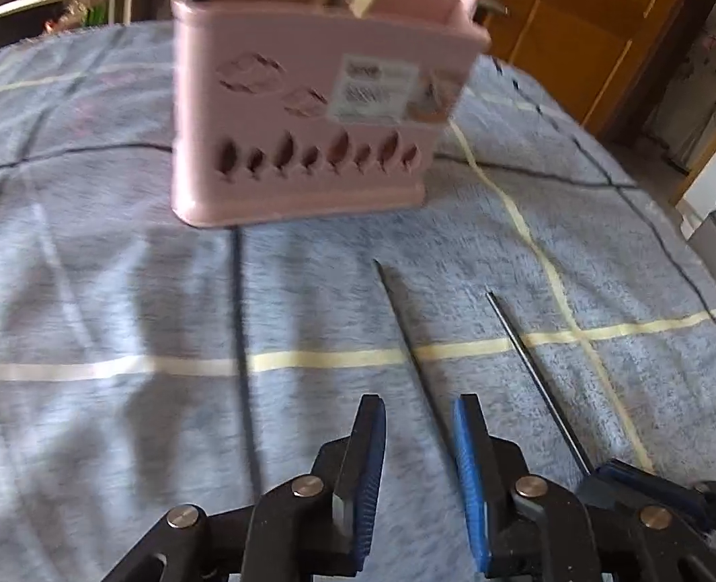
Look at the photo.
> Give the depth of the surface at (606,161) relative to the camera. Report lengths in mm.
The camera is 366 mm from the surface at (606,161).
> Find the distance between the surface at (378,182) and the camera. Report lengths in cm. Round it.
It's roughly 22 cm from the lens.
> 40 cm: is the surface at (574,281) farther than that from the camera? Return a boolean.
false
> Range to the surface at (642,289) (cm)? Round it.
Approximately 24 cm.
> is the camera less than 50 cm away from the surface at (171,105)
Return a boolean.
true
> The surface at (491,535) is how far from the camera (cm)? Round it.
Roughly 7 cm.
